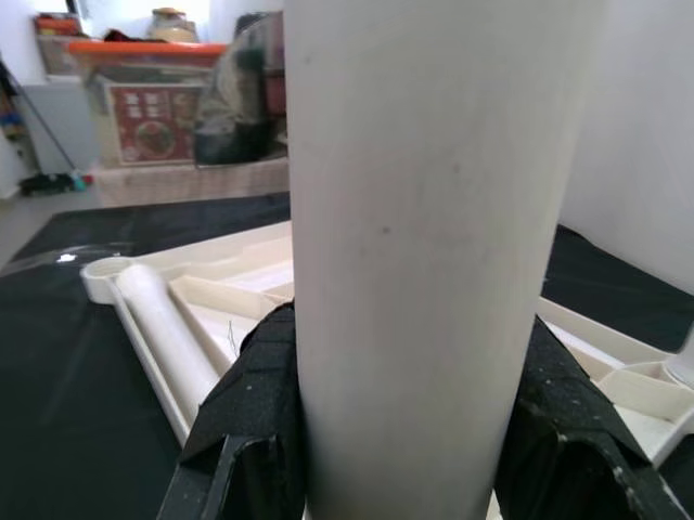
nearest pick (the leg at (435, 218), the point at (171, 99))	the leg at (435, 218)
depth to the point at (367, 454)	0.062 m
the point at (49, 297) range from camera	0.481 m
